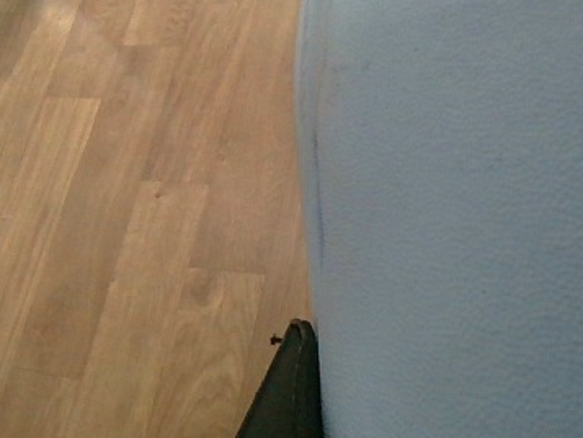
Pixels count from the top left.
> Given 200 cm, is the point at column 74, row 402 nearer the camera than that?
Yes.
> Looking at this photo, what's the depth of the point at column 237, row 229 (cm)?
78.3 cm from the camera.
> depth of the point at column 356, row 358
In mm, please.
Approximately 80 mm.
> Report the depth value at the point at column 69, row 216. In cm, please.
It's about 86.4 cm away.
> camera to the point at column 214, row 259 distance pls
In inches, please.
I'd say 30.5 in.
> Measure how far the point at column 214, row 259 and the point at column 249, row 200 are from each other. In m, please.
0.084 m
